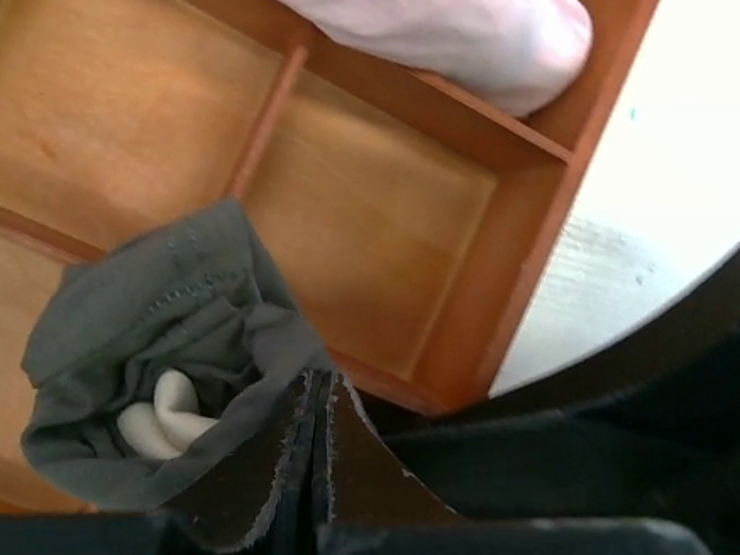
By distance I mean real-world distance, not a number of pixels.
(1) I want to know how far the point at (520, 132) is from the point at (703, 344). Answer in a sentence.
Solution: The segment joining the point at (520, 132) and the point at (703, 344) has a length of 9.8 cm.
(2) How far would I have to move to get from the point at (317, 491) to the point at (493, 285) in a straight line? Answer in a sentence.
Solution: Measured in 3D, the distance from the point at (317, 491) to the point at (493, 285) is 14.2 cm.
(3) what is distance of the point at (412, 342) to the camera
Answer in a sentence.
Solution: The z-distance from the camera to the point at (412, 342) is 24.4 cm.
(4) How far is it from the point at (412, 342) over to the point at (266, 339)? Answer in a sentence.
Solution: In the real scene, the point at (412, 342) and the point at (266, 339) are separated by 10.2 cm, point to point.
